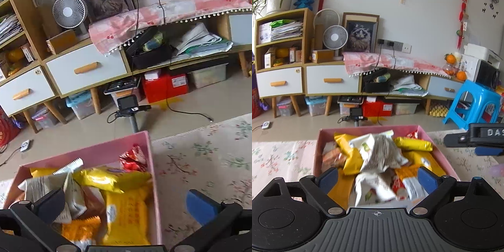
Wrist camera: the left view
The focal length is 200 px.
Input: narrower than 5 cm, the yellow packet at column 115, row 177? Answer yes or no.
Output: Yes.
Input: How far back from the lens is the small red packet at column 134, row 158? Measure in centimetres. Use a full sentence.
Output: The small red packet at column 134, row 158 sits 27.8 cm from the camera.
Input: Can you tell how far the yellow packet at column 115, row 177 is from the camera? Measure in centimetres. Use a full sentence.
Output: The yellow packet at column 115, row 177 sits 22.0 cm from the camera.
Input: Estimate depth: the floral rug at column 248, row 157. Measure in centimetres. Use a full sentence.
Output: The range from the camera to the floral rug at column 248, row 157 is 26.0 cm.
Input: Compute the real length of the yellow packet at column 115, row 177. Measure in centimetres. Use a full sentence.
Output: The estimate for the length of the yellow packet at column 115, row 177 is 9.6 cm.
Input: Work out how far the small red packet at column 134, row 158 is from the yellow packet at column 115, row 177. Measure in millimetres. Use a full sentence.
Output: The actual distance between the small red packet at column 134, row 158 and the yellow packet at column 115, row 177 is close to 64 mm.
